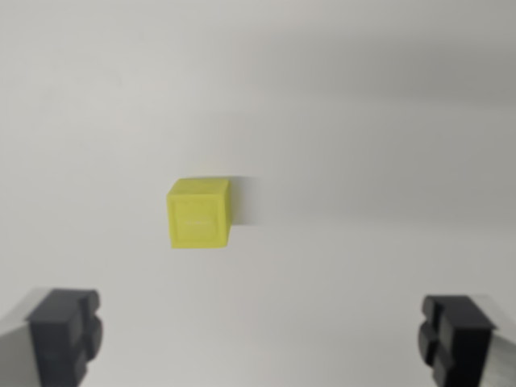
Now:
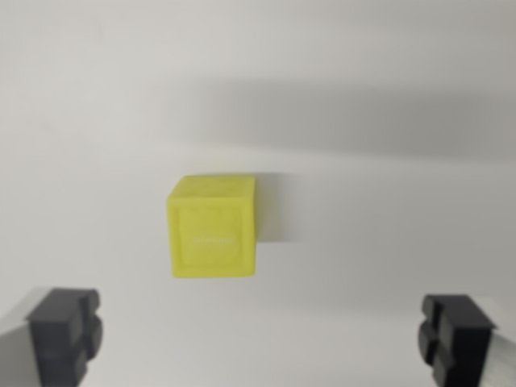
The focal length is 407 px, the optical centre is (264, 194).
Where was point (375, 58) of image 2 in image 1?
[309, 96]
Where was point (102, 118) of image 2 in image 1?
[121, 139]
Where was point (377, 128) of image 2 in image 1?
[313, 144]
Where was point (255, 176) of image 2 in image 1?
[230, 179]
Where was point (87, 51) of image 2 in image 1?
[110, 93]
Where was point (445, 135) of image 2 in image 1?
[361, 149]
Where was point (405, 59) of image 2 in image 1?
[330, 97]
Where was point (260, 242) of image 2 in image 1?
[234, 224]
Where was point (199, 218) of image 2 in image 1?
[189, 208]
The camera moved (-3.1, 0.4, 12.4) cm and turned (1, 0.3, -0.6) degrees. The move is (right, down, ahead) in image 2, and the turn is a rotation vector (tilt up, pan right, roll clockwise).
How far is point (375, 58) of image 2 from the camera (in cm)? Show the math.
Same point in image 1: (309, 96)
Lens distortion: small
Corrected for the turn = (309, 96) rotated by (-1, -0.3, 0.6) degrees = (308, 104)
Parallax in x = 308 − 375 = -67 px
Pixels from centre = 308 − 264 = 44 px
Depth = (focal length × move right − pixels from centre × move ahead) / parallax = (407 × (-3.1) − 44 × 12.4) / (-67) = (-1261.7 − 545.6) / (-67) = -1807.3 / (-67) = 27.0 cm
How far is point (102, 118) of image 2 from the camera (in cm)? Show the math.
Same point in image 1: (121, 139)
Lens distortion: small
Corrected for the turn = (121, 139) rotated by (-1, -0.3, 0.6) degrees = (119, 145)
Parallax in y = 145 − 118 = 27 px
Pixels from centre = 145 − 194 = -49 px
Depth = (focal length × move down − pixels from centre × move ahead) / parallax = (407 × 0.4 − (-49) × 12.4) / 27 = (162.8 − (-607.6)) / 27 = 770.4 / 27 = 28.5 cm
